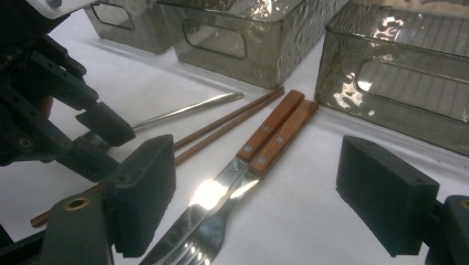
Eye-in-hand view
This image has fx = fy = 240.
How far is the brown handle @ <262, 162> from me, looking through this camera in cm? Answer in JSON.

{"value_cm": 19}

